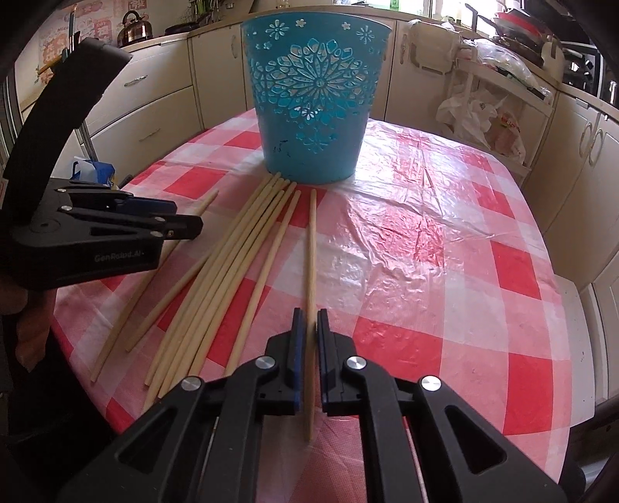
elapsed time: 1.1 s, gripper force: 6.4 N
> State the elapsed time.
1.1 s
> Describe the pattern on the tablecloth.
It has a checked pattern of red, pink and white squares.
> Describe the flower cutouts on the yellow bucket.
The bucket with the flower cutouts is actually blue, and it has one large bloom with smaller flowers around it.
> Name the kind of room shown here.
A kitchen
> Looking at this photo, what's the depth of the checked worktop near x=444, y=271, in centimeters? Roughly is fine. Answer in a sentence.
The camera depth at the checked worktop near x=444, y=271 is 16 centimetres.
